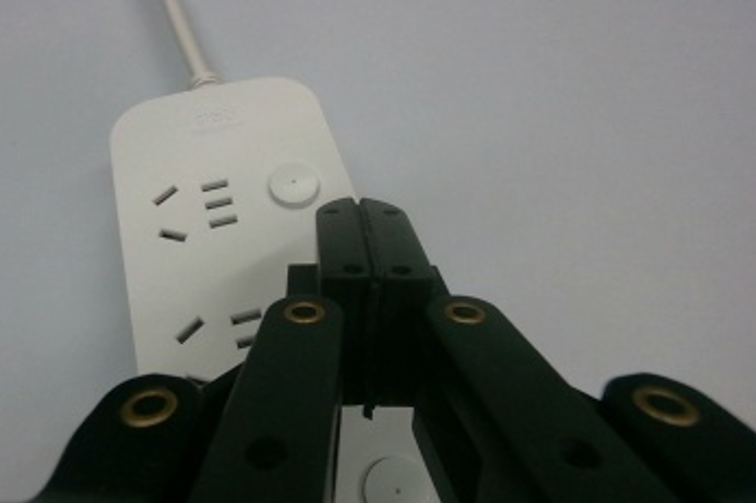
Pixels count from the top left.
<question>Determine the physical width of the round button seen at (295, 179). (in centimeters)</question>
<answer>1.4 cm</answer>
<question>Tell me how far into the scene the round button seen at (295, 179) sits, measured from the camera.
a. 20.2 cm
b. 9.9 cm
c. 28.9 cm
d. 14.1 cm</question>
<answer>d. 14.1 cm</answer>
